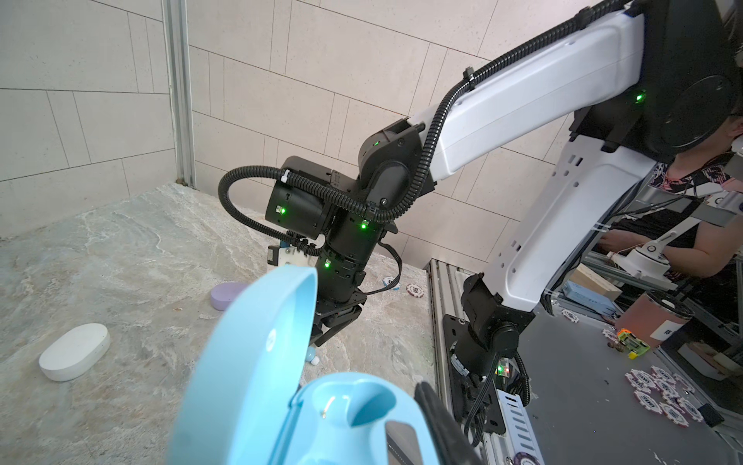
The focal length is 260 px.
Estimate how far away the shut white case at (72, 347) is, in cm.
29.0
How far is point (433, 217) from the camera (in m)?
0.672
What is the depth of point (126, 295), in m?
0.387
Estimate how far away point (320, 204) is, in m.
0.265
